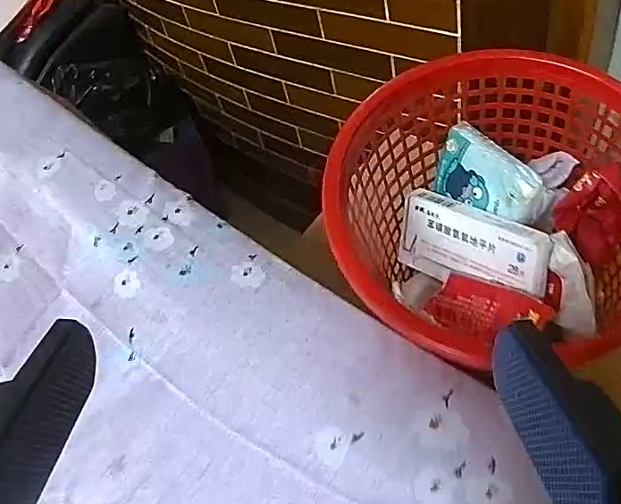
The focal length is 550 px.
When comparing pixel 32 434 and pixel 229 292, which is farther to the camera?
pixel 229 292

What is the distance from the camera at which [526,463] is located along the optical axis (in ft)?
0.752

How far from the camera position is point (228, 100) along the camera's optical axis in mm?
1011

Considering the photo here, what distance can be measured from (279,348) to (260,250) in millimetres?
69

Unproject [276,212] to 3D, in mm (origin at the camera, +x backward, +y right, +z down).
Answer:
(-1255, -78, -91)

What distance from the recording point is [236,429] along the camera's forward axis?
10.40 inches

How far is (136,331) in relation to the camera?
303 mm

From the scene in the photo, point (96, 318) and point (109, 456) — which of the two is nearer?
point (109, 456)

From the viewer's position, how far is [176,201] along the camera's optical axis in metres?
0.356

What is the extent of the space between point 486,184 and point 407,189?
0.060m

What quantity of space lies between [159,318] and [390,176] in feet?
0.560

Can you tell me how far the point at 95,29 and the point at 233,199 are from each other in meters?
0.520

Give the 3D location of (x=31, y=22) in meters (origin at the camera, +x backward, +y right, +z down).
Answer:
(-0.957, -0.580, -0.458)

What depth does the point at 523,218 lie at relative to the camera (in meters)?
0.320

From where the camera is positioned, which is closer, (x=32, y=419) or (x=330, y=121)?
(x=32, y=419)

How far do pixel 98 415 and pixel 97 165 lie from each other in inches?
7.47

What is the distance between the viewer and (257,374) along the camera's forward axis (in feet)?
0.910

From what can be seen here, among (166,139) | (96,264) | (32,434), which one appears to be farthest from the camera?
(166,139)

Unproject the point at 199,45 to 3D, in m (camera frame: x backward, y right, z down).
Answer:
(-0.916, -0.199, -0.366)

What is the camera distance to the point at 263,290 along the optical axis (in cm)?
30.5

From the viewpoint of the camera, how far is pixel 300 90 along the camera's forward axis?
33.21 inches

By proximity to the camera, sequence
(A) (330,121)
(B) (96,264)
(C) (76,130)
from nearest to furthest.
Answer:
(B) (96,264)
(C) (76,130)
(A) (330,121)

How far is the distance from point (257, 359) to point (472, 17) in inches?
18.54
